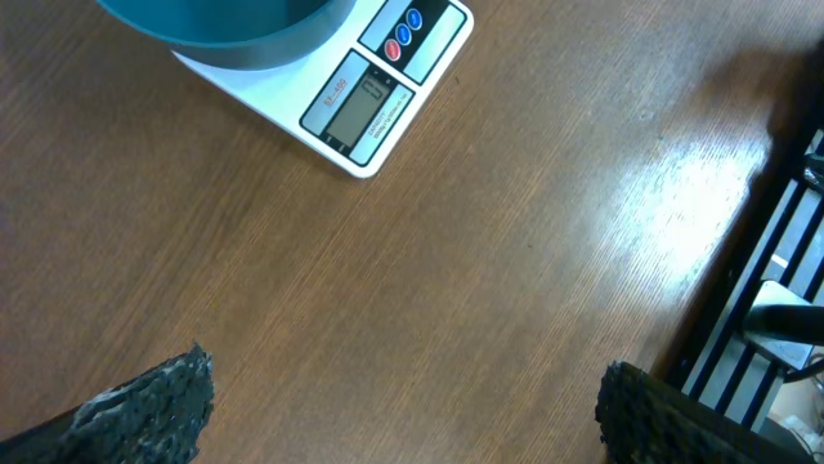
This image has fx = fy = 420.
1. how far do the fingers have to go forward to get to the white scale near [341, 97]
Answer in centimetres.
23.5 cm.
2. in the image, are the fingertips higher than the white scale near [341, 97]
No.
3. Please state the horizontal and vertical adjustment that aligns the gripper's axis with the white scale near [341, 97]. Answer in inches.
Left 2.0 in and up 1.1 in.
